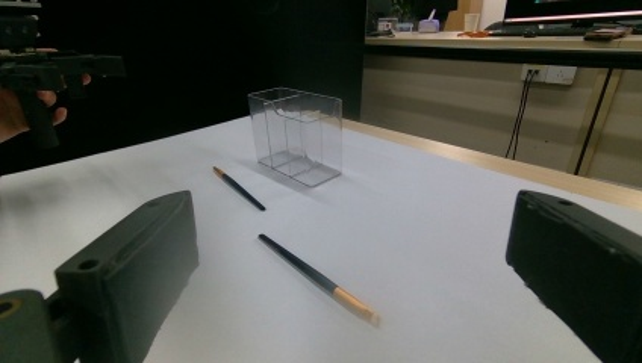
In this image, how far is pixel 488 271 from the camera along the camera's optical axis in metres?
0.267

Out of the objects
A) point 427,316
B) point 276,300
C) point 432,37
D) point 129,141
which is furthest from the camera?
point 432,37

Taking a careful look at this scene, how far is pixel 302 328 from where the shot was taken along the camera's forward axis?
0.751 feet

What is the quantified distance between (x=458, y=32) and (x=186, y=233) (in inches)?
79.02

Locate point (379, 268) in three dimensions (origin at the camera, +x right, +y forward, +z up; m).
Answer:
(0.050, 0.279, -0.075)

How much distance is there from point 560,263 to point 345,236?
0.851 feet

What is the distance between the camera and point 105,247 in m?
0.062

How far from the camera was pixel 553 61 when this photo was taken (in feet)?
3.598

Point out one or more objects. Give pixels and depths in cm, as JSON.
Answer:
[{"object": "pens", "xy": [238, 188], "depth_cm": 41.4}, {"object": "box", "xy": [297, 135], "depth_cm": 39.3}]

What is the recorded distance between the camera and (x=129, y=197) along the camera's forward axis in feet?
1.366

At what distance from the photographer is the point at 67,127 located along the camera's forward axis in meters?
0.837

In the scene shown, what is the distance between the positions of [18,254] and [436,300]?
0.389 m

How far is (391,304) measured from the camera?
0.243m

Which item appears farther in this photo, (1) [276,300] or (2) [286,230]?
(2) [286,230]

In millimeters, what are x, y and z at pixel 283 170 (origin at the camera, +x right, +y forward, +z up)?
(-49, 445, 14)

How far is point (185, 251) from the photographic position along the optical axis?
0.270 ft

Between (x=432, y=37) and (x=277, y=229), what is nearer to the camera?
(x=277, y=229)

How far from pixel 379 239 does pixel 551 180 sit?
0.947ft
